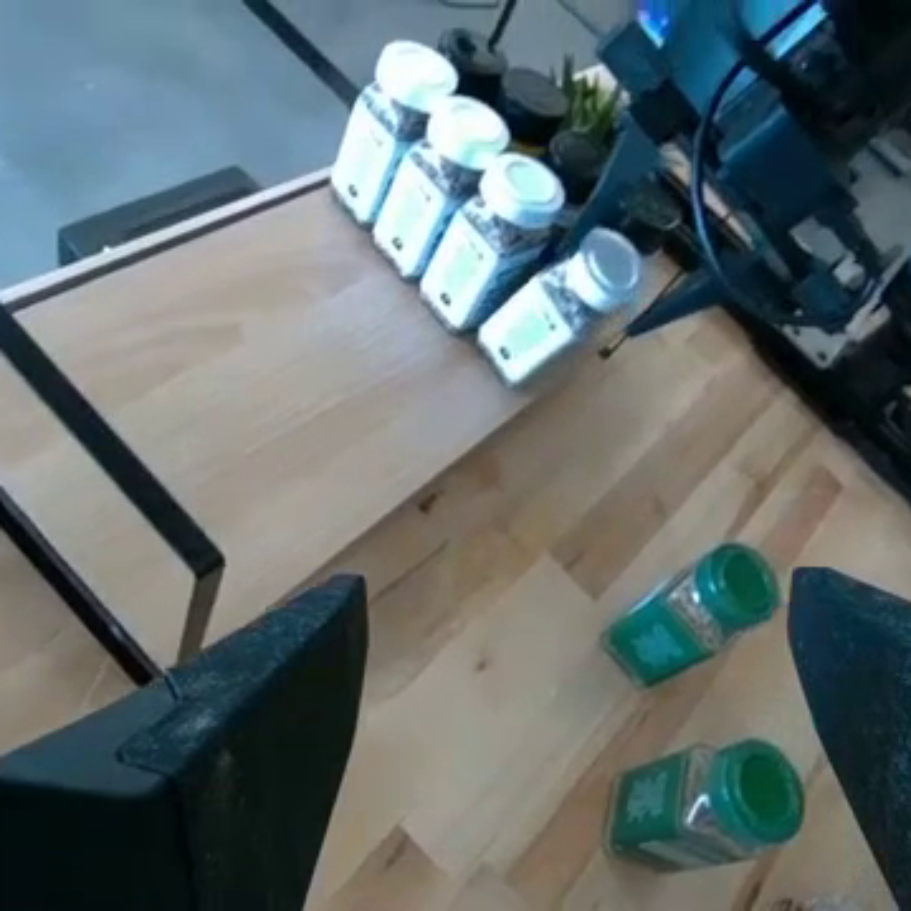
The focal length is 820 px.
Prompt: am I lined up on the lid at (520, 188) to within 3 centimeters
1: Yes
2: No
Response: 2

Prompt: Given the wrist camera frame, should the end effector be moved up or down to point directly at the silver-lidded jar at (396, 102)?
1: up
2: down
Response: 1

Prompt: What's the left-right separation from the fingertips to the green-lidded jar at (709, 800)?
1: right by 8.6 centimeters
2: left by 8.6 centimeters
Response: 1

Prompt: how far left or right do the fingers have to go to be in line with the silver-lidded jar at (396, 102)
1: right by 6.5 centimeters
2: left by 6.5 centimeters
Response: 2

